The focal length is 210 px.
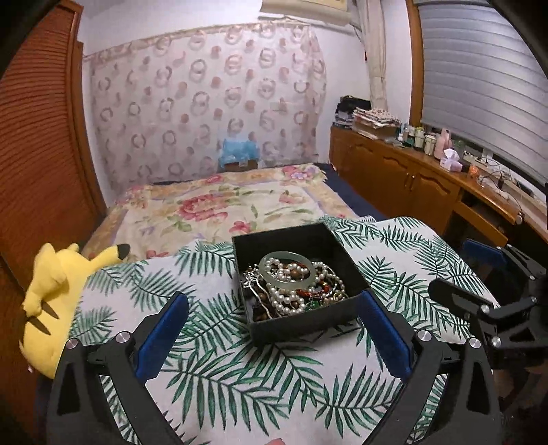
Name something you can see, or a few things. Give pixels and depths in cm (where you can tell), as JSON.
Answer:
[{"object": "wooden counter", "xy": [394, 170], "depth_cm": 132.7}, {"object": "palm-leaf printed cloth", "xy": [239, 369], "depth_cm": 18.1}, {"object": "pale green bangle", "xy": [286, 270]}]

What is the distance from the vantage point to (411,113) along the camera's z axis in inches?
52.33

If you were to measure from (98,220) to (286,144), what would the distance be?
1.754 metres

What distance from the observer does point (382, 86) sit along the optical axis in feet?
4.768

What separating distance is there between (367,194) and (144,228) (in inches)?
66.29

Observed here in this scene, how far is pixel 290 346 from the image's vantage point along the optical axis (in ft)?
0.665

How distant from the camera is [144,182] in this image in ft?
5.828

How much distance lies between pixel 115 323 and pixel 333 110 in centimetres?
235.4

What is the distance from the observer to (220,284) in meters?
0.273

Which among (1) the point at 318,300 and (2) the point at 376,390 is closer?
(2) the point at 376,390

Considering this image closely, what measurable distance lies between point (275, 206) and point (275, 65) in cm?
149.9

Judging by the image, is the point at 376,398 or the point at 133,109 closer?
the point at 376,398

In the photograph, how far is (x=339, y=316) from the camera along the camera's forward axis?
205 millimetres

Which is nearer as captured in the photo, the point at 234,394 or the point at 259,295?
the point at 234,394

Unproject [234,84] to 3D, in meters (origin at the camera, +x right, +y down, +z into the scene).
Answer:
(-0.359, -1.347, 1.535)

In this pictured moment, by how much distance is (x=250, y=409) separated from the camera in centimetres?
14.6

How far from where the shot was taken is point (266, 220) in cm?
92.2

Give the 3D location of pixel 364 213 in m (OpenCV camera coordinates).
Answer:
(0.448, -0.097, 0.969)
